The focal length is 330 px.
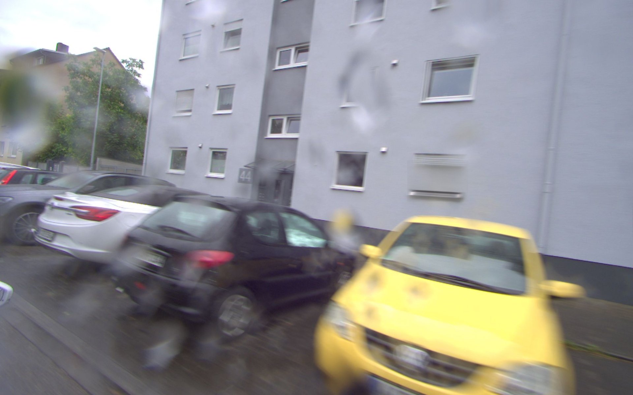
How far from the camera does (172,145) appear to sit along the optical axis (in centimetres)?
1625

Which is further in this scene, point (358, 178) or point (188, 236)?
point (358, 178)

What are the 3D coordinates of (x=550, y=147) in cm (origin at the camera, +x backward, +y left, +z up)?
(-813, -580, 141)

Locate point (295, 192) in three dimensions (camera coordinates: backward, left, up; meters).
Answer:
(-12.13, 0.84, 0.49)

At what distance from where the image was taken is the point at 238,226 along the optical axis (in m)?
3.39

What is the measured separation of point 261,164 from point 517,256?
34.5 feet

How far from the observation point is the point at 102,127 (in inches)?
791

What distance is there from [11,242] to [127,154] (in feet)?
56.5

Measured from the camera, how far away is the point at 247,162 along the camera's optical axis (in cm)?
1352

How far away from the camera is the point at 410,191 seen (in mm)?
9903

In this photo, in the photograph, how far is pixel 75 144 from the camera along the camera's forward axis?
21208 millimetres

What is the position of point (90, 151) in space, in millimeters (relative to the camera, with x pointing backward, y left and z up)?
(-20388, 14276, 3290)

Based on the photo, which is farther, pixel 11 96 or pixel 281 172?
pixel 11 96

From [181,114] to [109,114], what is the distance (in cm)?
583

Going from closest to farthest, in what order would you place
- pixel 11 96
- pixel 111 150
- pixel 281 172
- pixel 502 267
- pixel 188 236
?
pixel 188 236
pixel 502 267
pixel 281 172
pixel 111 150
pixel 11 96

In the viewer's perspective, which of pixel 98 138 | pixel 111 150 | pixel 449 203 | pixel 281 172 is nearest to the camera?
pixel 449 203

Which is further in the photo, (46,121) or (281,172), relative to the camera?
(46,121)

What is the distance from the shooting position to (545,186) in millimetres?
8145

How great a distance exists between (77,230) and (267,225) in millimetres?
2649

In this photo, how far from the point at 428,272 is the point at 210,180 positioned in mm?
12417

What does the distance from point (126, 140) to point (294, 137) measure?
46.2ft

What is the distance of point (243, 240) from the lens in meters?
3.39

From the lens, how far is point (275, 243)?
4.01 meters
